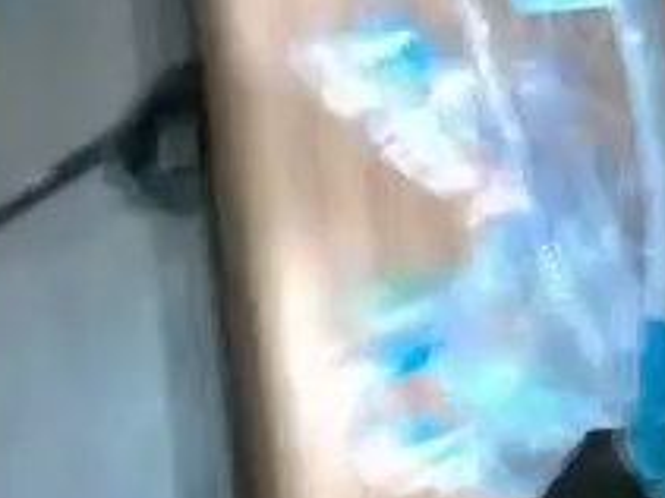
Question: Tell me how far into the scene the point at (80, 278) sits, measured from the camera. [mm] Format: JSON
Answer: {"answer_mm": 2638}

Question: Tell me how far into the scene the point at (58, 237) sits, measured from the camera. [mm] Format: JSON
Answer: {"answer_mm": 2739}

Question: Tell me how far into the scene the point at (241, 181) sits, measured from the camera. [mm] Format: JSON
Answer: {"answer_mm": 678}

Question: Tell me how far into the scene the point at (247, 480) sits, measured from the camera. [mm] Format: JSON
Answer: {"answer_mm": 634}

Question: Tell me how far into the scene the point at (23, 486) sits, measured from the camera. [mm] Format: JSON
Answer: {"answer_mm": 2691}

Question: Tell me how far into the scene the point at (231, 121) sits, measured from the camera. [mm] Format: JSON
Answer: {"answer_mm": 691}

